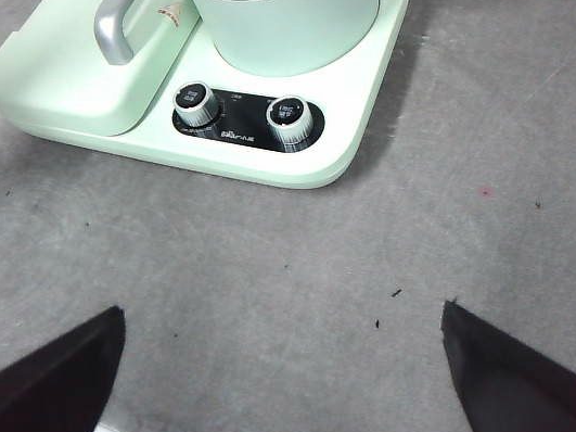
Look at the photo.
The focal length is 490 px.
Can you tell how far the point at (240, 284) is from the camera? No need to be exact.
0.39 m
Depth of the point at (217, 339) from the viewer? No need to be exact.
0.37 m
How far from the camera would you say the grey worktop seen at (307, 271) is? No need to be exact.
0.38 m
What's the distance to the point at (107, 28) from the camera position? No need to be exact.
0.39 m
